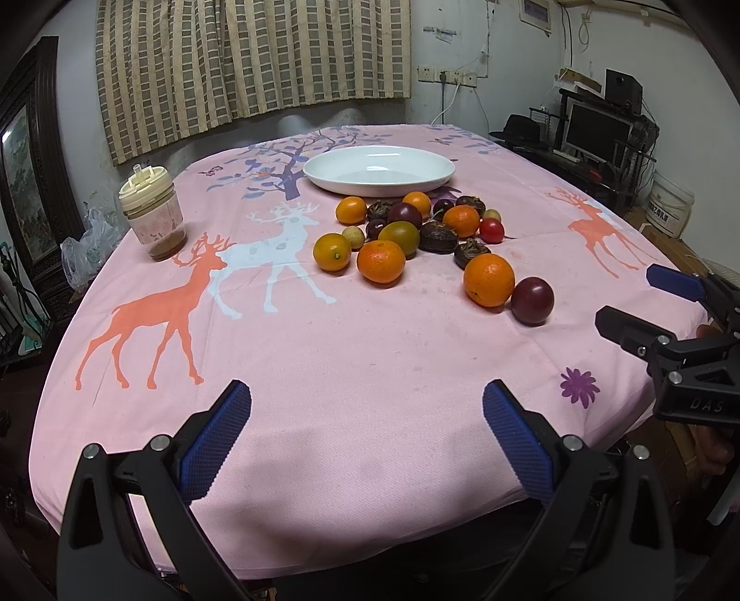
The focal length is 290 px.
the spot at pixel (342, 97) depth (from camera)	1.013 meters
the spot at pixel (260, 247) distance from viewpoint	0.316 meters
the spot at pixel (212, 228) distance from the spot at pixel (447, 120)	1.351 meters
